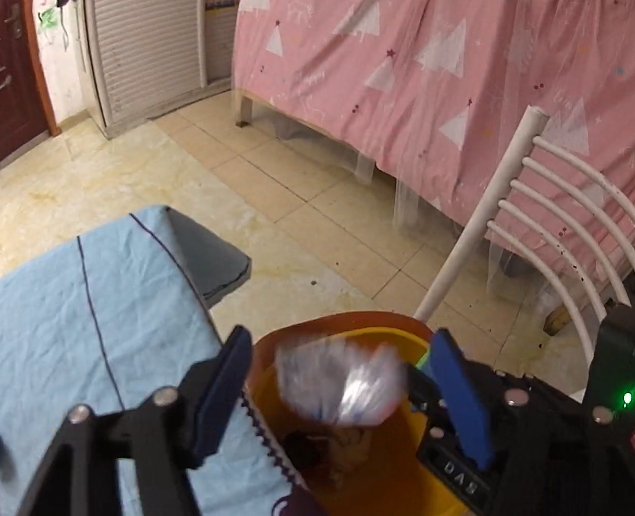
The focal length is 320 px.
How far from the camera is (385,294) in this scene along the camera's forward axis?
44.61 inches

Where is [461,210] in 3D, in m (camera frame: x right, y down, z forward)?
(0.521, -0.175, 1.075)

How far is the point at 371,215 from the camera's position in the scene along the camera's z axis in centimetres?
137.3

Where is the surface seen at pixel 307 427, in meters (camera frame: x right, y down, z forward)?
(-0.017, 0.239, 0.411)

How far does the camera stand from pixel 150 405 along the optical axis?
70 mm

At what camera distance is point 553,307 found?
3.558 ft

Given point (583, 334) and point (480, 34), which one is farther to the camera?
point (480, 34)

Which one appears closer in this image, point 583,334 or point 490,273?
point 583,334

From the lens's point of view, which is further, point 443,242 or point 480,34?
point 443,242

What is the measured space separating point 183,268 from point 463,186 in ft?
3.421

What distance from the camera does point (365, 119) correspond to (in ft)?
3.810

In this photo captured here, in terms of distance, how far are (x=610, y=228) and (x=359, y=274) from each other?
3.118 ft

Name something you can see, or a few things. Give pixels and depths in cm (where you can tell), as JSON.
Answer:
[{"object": "printed white wrapper", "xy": [344, 381]}, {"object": "blue cloth table", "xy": [75, 323], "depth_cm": 18.1}, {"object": "pink curtain", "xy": [492, 58], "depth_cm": 76.1}]

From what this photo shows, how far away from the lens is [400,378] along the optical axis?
7.50 inches

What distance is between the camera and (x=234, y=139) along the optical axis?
1.667 metres

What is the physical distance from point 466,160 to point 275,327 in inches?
33.56

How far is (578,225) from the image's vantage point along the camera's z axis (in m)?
0.293

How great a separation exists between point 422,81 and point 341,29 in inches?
15.92
